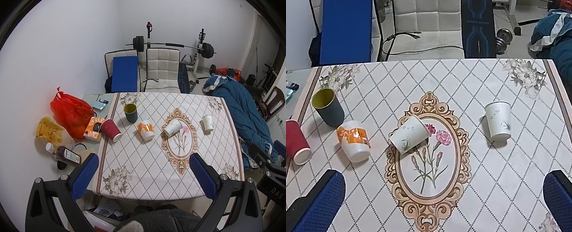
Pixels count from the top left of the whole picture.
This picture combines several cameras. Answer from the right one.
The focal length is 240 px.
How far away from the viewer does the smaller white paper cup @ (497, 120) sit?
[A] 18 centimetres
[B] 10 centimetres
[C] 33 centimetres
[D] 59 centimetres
[D]
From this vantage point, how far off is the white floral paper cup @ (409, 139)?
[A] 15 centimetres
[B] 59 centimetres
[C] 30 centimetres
[B]
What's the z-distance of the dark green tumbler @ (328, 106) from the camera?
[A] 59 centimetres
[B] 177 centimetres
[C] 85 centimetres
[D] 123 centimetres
[A]
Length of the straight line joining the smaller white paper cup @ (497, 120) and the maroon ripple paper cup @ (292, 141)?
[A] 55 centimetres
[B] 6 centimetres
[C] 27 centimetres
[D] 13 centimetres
[A]
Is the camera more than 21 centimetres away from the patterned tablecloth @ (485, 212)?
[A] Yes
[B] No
[A]
